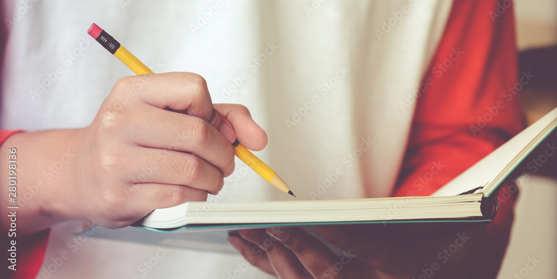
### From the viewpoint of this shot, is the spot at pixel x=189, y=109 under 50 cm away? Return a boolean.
True

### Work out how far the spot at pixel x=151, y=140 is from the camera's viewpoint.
About 21.5 cm.

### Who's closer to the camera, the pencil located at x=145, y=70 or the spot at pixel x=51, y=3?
The pencil located at x=145, y=70.

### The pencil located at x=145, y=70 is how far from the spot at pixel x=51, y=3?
About 18.4 cm.

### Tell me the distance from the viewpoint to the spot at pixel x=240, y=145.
About 24.0 cm.

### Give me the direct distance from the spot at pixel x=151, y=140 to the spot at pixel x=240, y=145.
About 5.3 cm.

